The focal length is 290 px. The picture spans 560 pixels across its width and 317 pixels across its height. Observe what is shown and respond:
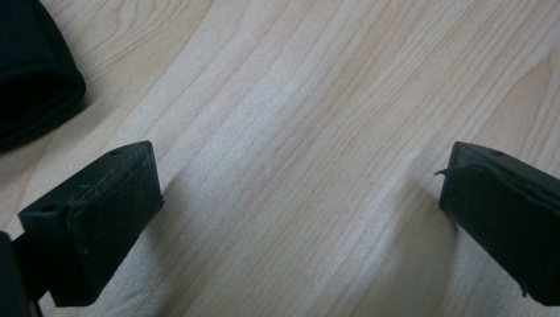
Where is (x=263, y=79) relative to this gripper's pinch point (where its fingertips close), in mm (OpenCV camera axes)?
(-17, -33, 3)

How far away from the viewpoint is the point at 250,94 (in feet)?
0.366

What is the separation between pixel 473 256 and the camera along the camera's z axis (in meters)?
0.091

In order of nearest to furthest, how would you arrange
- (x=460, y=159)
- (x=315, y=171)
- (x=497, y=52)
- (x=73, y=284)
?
(x=73, y=284)
(x=460, y=159)
(x=315, y=171)
(x=497, y=52)

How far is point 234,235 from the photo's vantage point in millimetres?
92

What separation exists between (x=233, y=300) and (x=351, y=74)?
9.3 centimetres

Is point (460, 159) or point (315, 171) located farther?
point (315, 171)

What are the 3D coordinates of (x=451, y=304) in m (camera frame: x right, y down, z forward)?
(0.051, 0.044, 0.085)

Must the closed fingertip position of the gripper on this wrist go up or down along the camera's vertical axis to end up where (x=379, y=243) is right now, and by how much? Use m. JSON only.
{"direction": "down", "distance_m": 0.025}

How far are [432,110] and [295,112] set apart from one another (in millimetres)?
53

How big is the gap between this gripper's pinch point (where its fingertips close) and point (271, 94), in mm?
30

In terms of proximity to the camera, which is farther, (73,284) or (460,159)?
(460,159)

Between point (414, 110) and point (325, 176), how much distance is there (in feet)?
0.147

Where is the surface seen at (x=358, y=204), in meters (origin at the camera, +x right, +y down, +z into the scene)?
(0.026, 0.015, 0.096)

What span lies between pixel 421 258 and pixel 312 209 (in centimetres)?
3.8

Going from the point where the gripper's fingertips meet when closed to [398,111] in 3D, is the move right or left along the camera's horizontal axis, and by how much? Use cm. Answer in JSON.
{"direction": "right", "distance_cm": 3.5}

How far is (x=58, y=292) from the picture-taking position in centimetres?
5.6

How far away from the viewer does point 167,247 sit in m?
0.091

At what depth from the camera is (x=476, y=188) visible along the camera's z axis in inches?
2.88

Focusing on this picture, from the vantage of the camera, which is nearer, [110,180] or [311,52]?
[110,180]

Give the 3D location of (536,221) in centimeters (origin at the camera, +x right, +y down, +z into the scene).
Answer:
(5.3, 1.3, 5.8)

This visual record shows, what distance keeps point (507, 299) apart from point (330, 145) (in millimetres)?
72

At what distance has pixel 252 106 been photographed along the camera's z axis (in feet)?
0.360

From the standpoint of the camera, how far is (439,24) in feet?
0.415

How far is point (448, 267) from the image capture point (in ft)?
0.293

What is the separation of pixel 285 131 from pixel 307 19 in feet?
0.185

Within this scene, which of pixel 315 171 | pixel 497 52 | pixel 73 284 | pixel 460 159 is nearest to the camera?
pixel 73 284
